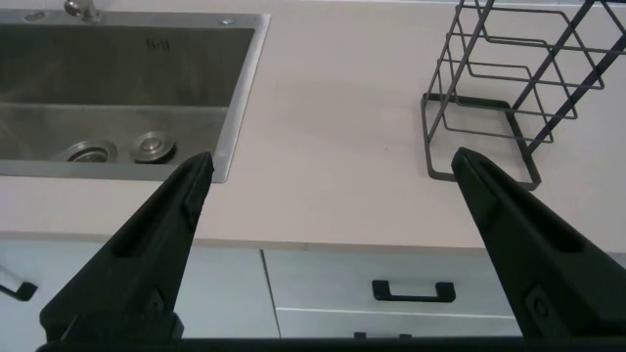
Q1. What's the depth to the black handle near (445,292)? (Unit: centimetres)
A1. 39.4

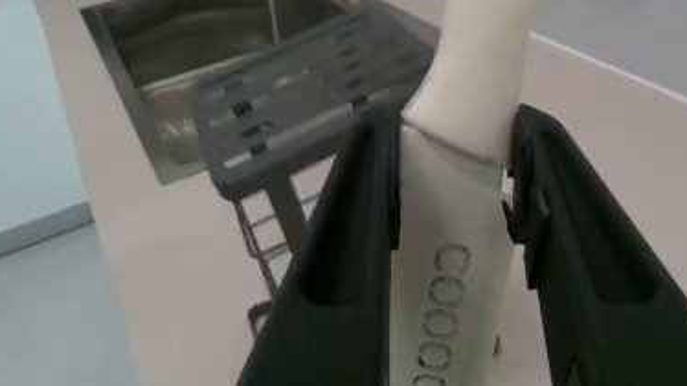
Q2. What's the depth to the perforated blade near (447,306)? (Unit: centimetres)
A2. 12.1

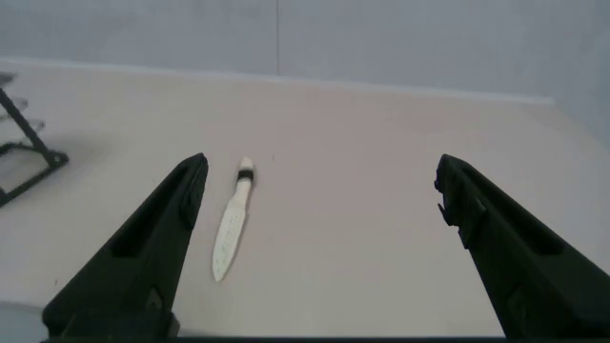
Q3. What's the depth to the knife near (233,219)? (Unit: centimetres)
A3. 37.5

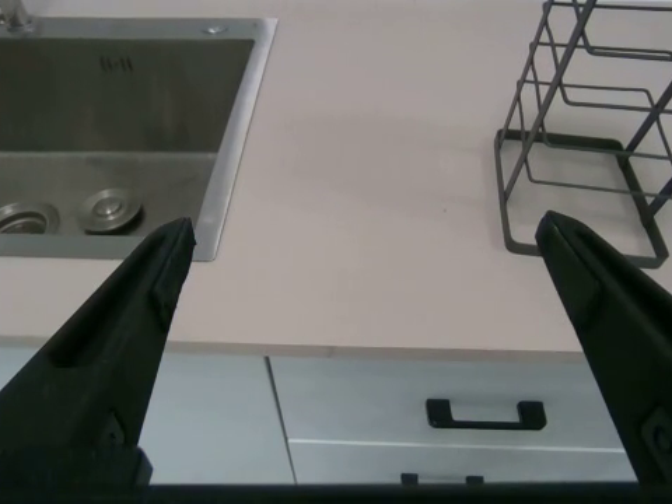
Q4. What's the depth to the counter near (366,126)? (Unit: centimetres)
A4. 44.6

